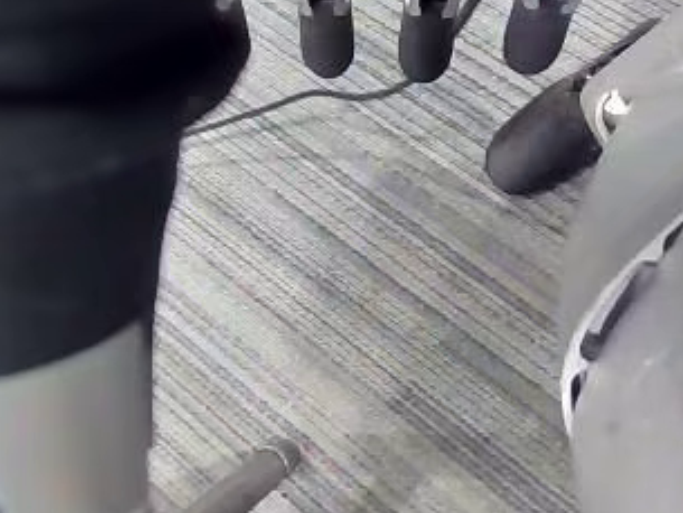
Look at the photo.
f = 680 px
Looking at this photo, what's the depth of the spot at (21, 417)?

69 millimeters

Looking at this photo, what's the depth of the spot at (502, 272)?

582 millimeters

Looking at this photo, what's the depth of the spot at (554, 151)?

530 millimeters

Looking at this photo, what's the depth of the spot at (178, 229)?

666 millimeters

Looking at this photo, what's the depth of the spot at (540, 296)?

575 millimeters

